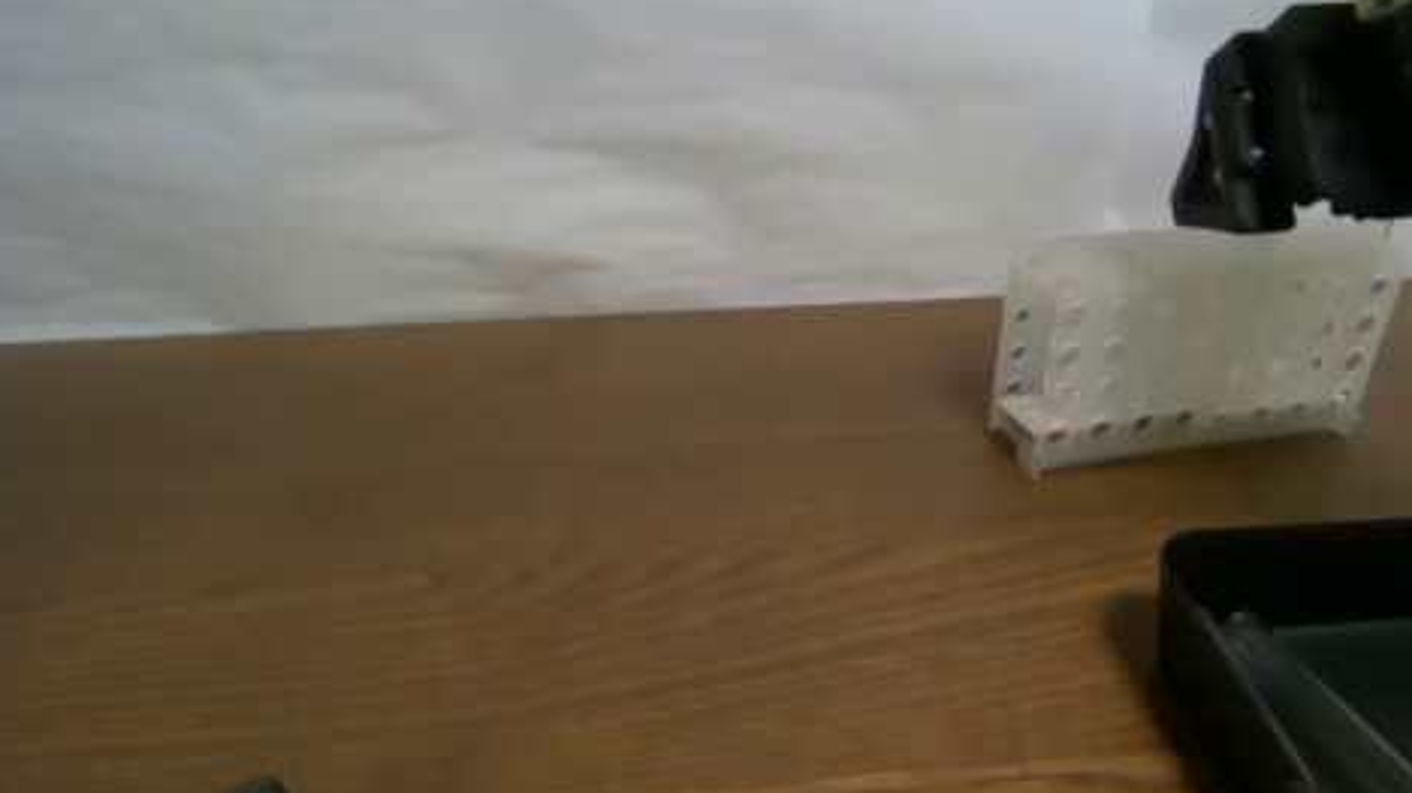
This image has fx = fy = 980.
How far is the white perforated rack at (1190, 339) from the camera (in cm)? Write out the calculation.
Actual span ≈ 18.8 cm
Opposite edges: (998, 362), (1393, 309)
Span in the image = sqrt((1393 - 998)^2 + (362 - 309)^2) = 399 px
Distance = focal length * actual span / span in the image = 980 * 18.8 / 399 = 46.2 cm
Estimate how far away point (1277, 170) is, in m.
0.332
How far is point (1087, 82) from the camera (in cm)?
57.5
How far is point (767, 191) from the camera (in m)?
0.594
